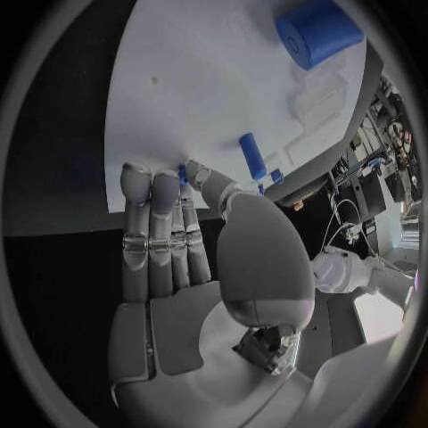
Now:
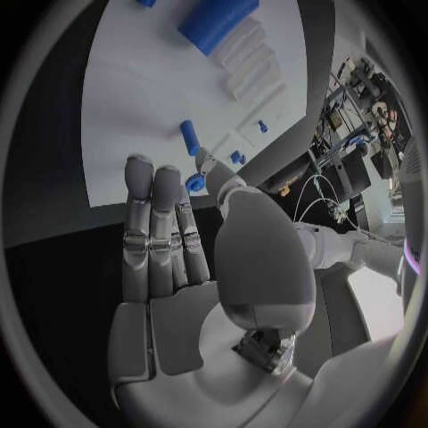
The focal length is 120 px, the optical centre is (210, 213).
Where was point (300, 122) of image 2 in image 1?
[335, 145]
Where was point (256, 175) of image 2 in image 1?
[280, 190]
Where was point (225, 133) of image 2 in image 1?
[275, 150]
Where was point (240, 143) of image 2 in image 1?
[282, 161]
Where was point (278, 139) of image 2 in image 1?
[313, 160]
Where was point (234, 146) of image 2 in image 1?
[277, 164]
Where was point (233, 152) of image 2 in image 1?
[274, 169]
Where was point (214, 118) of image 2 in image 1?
[273, 132]
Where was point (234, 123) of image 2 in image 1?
[287, 141]
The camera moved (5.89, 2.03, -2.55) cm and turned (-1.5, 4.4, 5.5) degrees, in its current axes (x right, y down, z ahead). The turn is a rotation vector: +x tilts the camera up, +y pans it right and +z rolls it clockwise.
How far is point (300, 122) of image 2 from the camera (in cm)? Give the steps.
Same point in image 1: (335, 145)
Lens distortion: too large to triangulate
Depth ≈ 25.1 cm
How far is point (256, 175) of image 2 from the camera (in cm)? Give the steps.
Same point in image 1: (280, 190)
Lens distortion: too large to triangulate
Depth ≈ 52.9 cm
